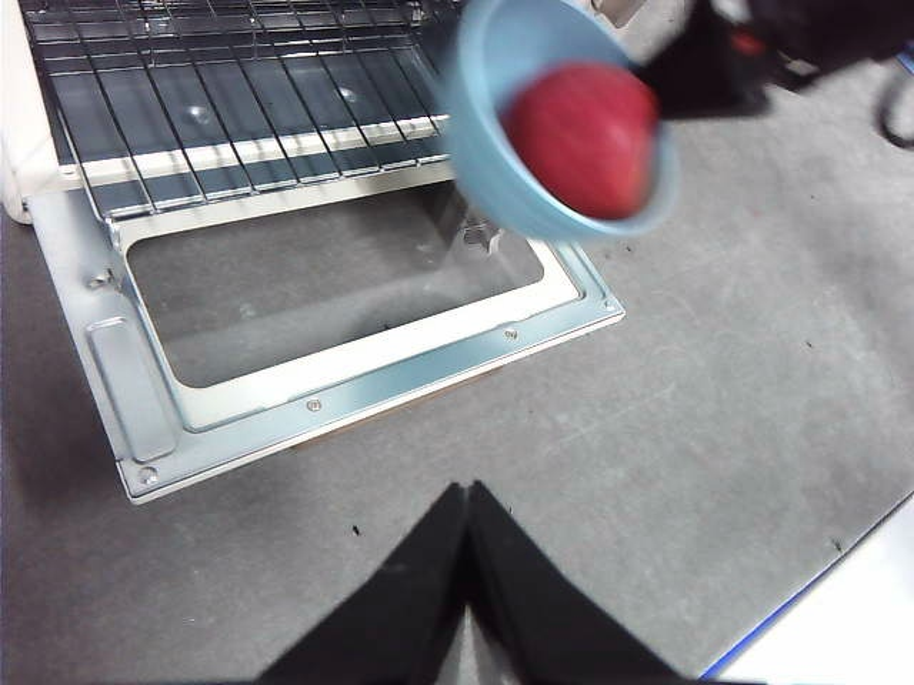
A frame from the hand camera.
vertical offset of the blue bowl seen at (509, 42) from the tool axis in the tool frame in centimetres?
9.6 cm up

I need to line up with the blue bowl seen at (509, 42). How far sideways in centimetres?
1.8 cm right

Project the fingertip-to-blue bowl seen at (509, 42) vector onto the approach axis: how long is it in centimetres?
21.8 cm

